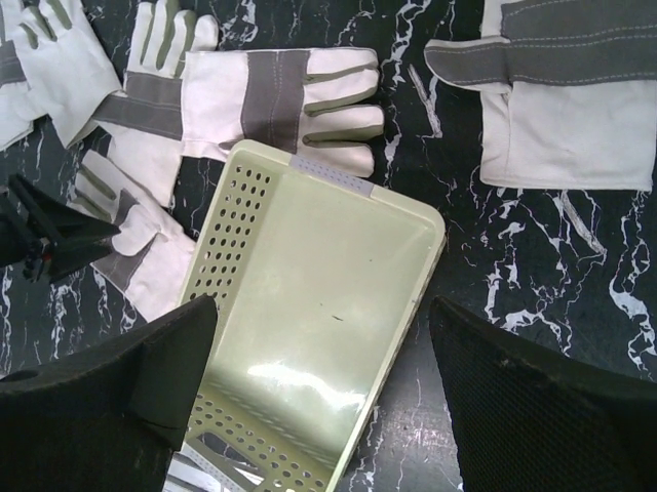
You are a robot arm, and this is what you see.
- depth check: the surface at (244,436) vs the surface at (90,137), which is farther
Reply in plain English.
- The farther one is the surface at (90,137).
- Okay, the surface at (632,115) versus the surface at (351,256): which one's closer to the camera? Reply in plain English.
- The surface at (632,115) is in front.
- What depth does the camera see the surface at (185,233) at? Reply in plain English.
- About 49.8 centimetres from the camera.
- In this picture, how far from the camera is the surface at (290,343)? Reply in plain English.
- It's roughly 43.0 centimetres from the lens.
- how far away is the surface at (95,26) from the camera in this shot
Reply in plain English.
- Somewhere near 58.5 centimetres.
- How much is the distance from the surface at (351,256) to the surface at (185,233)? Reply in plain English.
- Straight line: 22.3 centimetres.
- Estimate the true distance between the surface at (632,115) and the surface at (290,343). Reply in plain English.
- About 36.6 centimetres, straight-line.
